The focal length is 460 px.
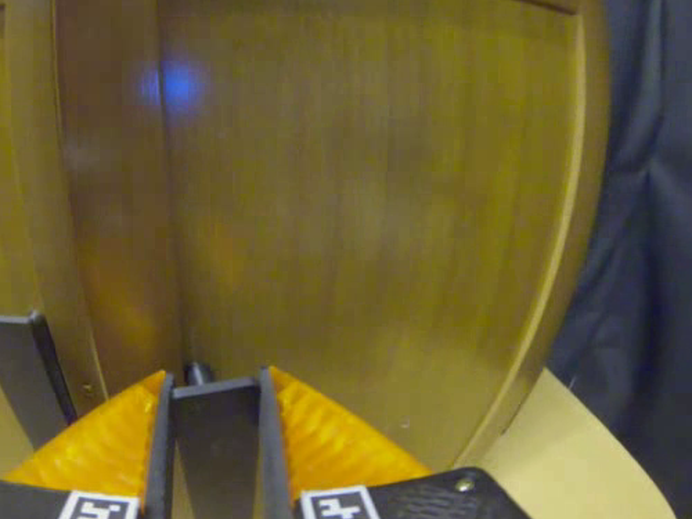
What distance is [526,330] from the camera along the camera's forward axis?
0.237 metres

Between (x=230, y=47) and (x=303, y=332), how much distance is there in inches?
4.63

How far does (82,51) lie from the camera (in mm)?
85

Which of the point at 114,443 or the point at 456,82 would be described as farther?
the point at 456,82

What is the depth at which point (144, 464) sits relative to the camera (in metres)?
0.090

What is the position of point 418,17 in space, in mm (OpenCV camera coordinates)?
(29, -85, 123)

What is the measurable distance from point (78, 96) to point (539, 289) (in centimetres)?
22.5

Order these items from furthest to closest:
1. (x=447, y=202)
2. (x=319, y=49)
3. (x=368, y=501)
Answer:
(x=447, y=202) > (x=319, y=49) > (x=368, y=501)

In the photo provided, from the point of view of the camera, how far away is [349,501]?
0.249ft

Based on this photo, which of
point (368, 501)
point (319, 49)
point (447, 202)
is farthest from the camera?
point (447, 202)

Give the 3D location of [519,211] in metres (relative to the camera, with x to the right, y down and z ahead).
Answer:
(0.077, -0.021, 0.186)

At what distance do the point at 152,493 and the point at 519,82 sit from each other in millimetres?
186

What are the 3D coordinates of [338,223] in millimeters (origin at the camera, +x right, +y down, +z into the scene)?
(-2, -14, 150)

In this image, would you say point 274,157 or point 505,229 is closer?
point 274,157

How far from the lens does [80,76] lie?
88 millimetres

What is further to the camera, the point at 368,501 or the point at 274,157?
the point at 274,157

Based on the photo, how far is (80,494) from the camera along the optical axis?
6.6 centimetres

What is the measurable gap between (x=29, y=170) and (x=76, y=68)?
37 mm

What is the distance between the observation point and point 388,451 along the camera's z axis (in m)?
0.106

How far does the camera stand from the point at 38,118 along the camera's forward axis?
0.303 ft

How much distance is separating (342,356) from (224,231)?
8.4 centimetres

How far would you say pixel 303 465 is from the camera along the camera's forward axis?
98mm

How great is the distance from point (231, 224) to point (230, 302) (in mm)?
33
